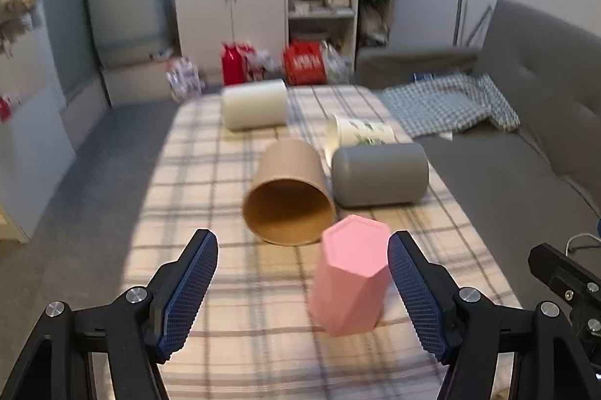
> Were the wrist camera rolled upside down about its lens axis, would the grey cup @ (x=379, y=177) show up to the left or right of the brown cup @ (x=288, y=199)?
left
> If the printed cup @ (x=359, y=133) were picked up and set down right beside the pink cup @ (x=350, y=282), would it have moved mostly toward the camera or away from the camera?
toward the camera
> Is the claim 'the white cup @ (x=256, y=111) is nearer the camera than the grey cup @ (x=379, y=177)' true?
no
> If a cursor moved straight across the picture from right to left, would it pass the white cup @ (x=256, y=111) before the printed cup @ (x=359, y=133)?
no
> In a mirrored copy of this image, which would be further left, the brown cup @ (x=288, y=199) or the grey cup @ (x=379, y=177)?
the grey cup
